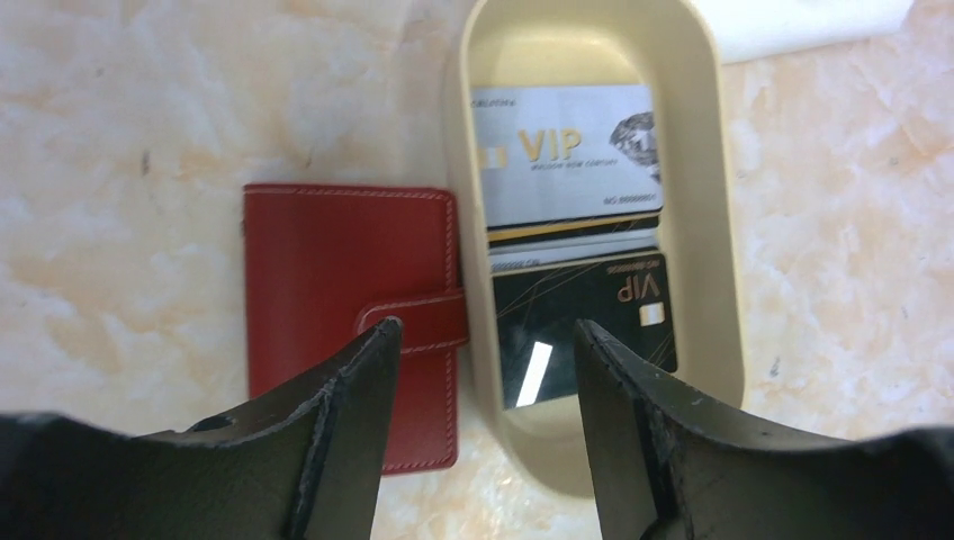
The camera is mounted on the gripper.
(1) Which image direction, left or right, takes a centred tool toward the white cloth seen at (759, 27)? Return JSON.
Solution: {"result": "right"}
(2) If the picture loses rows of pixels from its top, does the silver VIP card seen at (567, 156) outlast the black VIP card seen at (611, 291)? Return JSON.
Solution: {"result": "no"}
